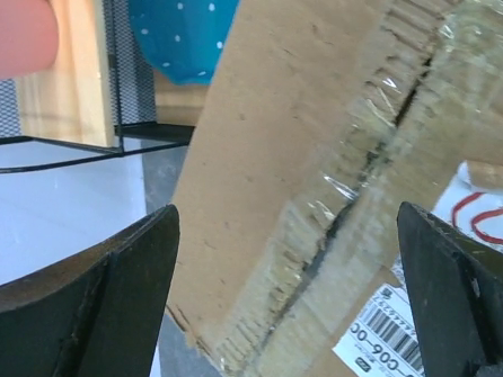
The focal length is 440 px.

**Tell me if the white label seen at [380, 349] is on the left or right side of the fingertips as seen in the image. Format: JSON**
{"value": "right"}

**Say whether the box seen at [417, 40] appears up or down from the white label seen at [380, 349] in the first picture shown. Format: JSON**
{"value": "up"}

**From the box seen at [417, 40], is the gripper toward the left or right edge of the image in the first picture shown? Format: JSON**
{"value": "left"}

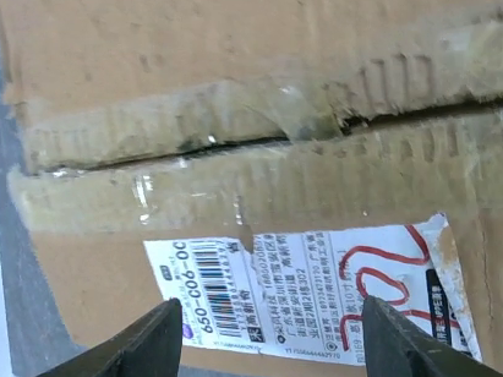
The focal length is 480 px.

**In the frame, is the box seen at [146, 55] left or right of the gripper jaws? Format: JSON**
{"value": "left"}

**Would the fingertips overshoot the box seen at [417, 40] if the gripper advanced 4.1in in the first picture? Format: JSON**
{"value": true}

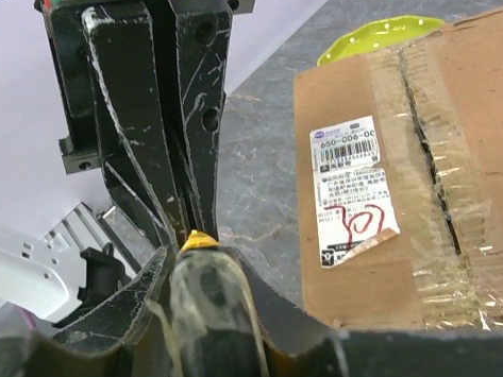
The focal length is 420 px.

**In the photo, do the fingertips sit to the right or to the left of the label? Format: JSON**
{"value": "left"}

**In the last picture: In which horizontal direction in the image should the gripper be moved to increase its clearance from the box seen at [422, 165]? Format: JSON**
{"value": "left"}

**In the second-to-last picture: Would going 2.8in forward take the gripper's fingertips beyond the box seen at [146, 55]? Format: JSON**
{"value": false}

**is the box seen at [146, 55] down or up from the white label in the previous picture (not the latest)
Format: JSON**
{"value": "up"}

